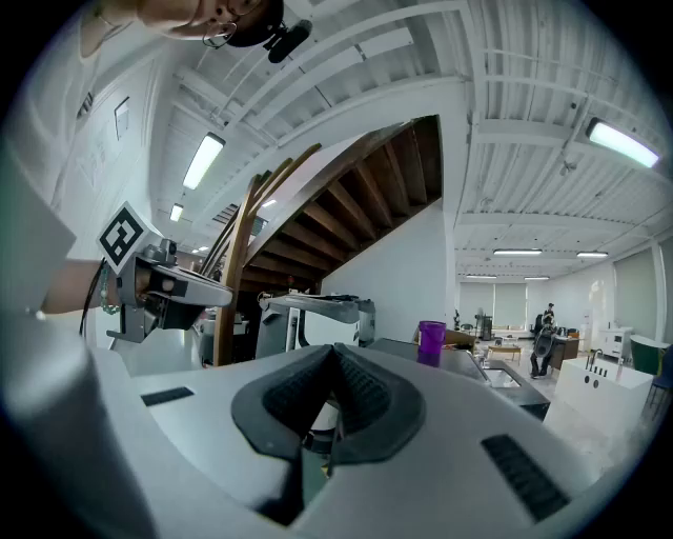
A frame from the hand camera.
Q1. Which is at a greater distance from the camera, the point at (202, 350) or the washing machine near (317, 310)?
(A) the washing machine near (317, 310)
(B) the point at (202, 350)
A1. (B) the point at (202, 350)

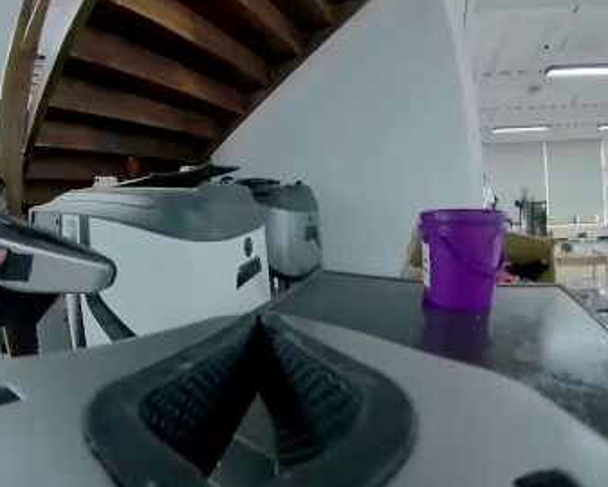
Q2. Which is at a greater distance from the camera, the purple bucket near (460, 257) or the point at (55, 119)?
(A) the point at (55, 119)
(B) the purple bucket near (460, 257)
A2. (A) the point at (55, 119)

